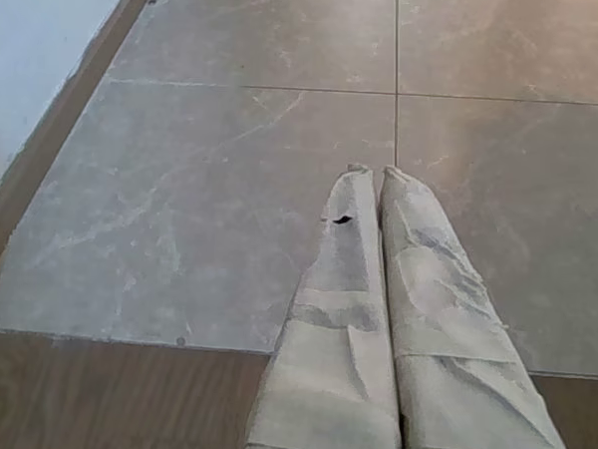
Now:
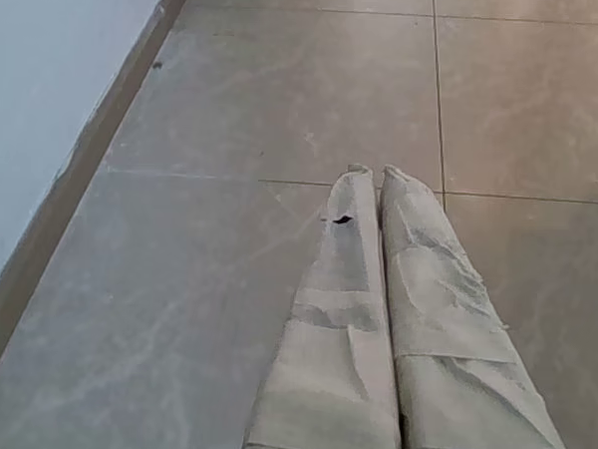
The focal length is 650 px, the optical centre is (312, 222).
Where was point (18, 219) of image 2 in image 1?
[37, 103]
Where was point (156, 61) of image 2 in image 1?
out of view
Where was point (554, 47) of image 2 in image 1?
out of view
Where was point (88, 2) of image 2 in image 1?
out of view
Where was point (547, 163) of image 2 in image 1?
[486, 72]
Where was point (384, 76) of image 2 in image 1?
[350, 8]
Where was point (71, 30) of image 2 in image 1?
out of view
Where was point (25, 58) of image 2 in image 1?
out of view
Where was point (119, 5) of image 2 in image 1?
out of view
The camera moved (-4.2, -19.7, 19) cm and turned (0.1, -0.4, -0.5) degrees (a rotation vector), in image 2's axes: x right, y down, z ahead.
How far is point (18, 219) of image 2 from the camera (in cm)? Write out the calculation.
In image 1: (37, 103)
Lens distortion: small
With the camera's turn undone = (37, 103) rotated by (-0.1, 0.4, 0.5) degrees = (43, 102)
Disparity in y = 102 - 219 = -117 px
Pixels from centre = 102 - 222 = -120 px
Depth = (focal length * move down - pixels from centre * move ahead) / disparity = (650 * (-19.7) - (-120) * 19) / (-117) = (-12805 - (-2280)) / (-117) = -10525 / (-117) = 90.0 cm
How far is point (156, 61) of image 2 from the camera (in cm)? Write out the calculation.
In image 1: out of view, so can't triangulate
Estimated depth ~ 137.9 cm
